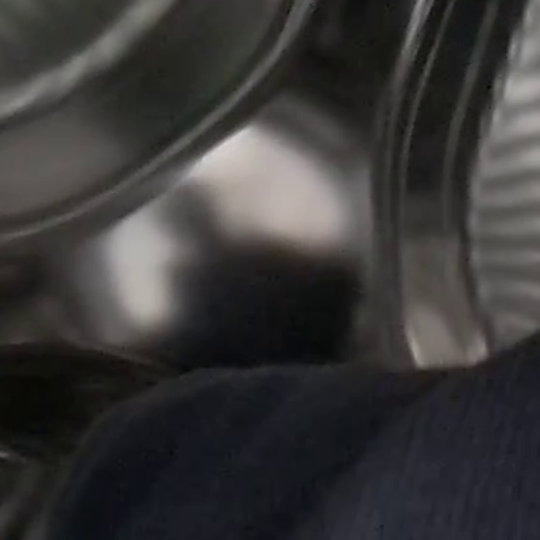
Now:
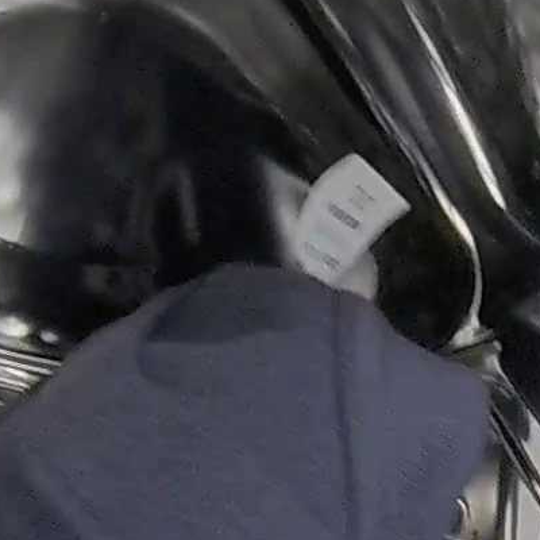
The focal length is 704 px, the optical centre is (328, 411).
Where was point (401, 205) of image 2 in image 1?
out of view
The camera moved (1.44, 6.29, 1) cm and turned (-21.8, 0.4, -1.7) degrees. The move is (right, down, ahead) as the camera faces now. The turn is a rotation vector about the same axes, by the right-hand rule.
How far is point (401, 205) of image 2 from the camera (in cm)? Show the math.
Same point in image 1: out of view, so can't triangulate
Depth by eye ≈ 29.0 cm
